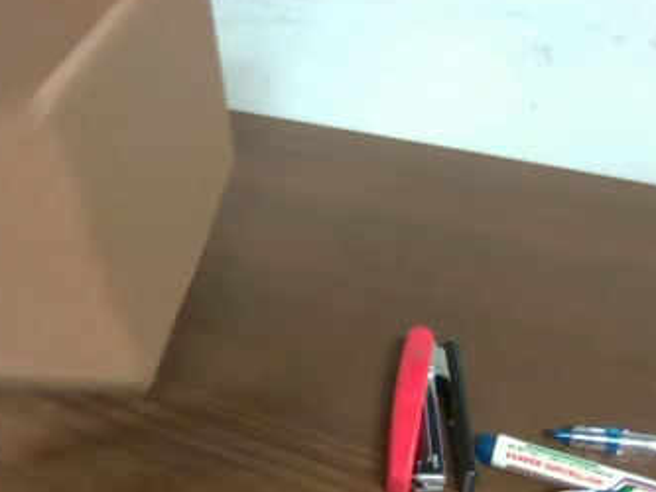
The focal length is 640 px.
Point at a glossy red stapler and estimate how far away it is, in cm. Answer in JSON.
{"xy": [430, 396], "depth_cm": 32.0}
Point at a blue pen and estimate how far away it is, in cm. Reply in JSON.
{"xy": [609, 441], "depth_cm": 31.7}
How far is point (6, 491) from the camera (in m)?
0.29
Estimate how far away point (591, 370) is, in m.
0.37
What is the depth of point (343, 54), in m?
0.60
